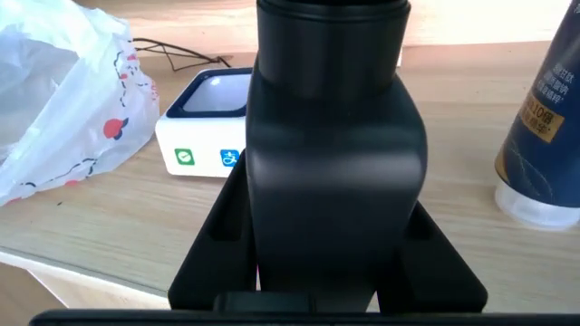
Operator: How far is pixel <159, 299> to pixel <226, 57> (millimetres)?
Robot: 500 millimetres
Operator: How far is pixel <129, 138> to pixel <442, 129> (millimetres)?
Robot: 324 millimetres
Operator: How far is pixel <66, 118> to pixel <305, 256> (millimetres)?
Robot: 279 millimetres
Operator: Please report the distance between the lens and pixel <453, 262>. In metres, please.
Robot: 0.077 metres
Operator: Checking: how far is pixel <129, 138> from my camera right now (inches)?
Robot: 12.5 inches
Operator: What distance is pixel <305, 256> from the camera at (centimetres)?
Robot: 7.6 centimetres
